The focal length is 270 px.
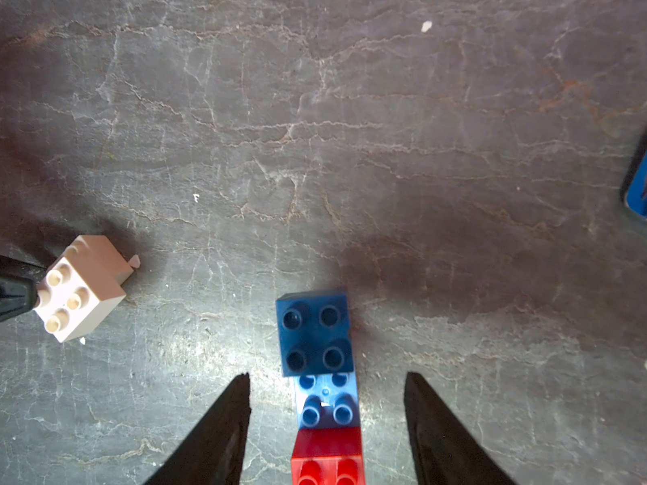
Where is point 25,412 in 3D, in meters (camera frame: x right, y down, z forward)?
(-0.208, 0.111, 0.192)

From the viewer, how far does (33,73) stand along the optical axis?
7.59 inches

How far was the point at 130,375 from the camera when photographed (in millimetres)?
187

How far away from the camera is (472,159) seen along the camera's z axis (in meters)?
0.170

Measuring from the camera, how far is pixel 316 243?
0.582ft

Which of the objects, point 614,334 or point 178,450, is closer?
point 178,450

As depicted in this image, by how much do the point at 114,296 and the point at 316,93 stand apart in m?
0.168

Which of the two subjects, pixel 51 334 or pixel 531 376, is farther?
pixel 51 334

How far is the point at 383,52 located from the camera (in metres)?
0.174

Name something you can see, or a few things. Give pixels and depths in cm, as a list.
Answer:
- square blue brick [313,332]: 11.9 cm
- red brick [326,458]: 11.9 cm
- long blue brick [326,405]: 13.5 cm

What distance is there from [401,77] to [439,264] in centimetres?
11.3

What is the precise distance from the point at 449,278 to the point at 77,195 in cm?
25.6

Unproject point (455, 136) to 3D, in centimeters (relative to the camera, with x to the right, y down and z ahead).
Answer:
(8.3, -6.3, 17.1)

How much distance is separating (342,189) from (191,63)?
0.431 feet

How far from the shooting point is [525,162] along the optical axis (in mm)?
167

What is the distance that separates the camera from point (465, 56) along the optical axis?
170 millimetres

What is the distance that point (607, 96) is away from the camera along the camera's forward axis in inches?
6.44

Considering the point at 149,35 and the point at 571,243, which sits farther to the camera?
the point at 149,35
